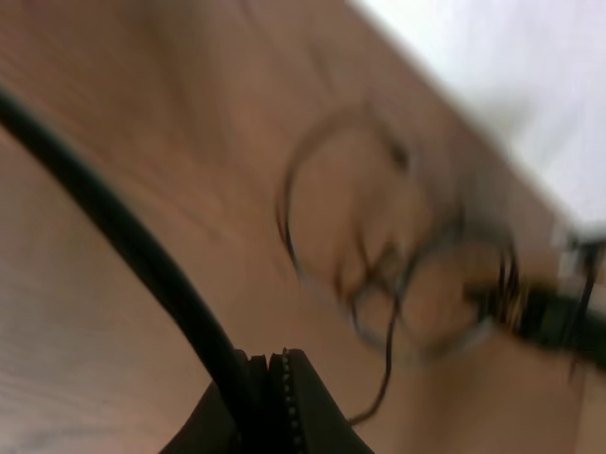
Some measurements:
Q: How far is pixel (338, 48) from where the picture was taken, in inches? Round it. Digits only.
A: 20
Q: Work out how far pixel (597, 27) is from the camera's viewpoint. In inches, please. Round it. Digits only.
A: 18
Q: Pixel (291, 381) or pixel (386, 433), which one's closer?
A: pixel (291, 381)
